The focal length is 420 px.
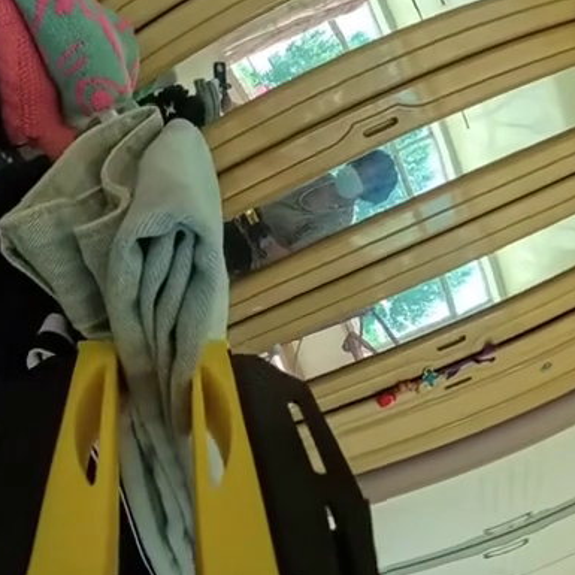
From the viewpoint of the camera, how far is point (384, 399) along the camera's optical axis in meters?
1.323

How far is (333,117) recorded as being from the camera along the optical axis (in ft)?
3.124

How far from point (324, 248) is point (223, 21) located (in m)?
0.614

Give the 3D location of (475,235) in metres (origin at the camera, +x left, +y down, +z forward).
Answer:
(-0.507, -0.147, 1.102)

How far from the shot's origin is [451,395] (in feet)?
4.374

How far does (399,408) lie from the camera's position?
134.1 cm

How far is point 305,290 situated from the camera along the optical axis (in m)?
1.200

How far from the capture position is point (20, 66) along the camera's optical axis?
0.458 m

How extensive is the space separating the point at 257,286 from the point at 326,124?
479mm

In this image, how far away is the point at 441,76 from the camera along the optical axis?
3.001 feet

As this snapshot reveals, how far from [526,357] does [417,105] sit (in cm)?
83.4

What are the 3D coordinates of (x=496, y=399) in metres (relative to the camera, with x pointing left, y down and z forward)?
(-0.734, 0.344, 1.352)

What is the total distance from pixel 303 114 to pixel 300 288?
472 mm

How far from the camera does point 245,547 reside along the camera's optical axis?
0.064m

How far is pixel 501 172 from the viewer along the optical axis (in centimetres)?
105.8

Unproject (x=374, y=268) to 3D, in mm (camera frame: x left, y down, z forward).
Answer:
(-238, -55, 1166)
